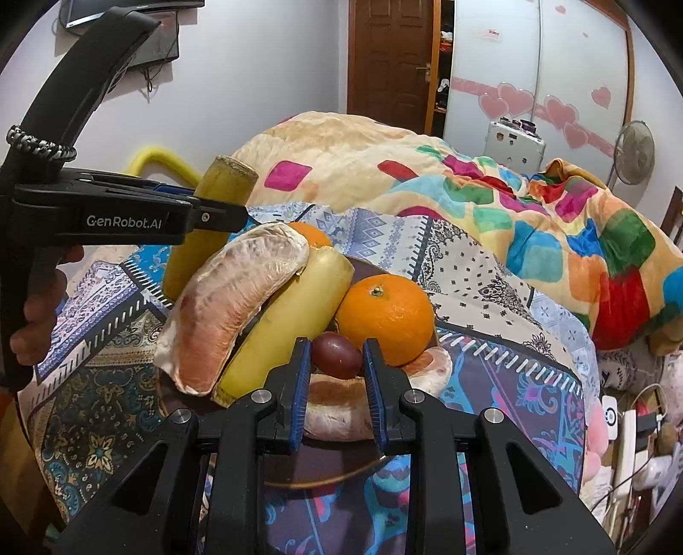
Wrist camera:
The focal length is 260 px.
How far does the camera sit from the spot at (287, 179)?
50.0 cm
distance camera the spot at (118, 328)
18.6 cm
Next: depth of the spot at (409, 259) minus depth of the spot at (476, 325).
12.9 cm
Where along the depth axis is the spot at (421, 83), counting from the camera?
175.6 cm
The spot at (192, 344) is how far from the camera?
12.8 cm
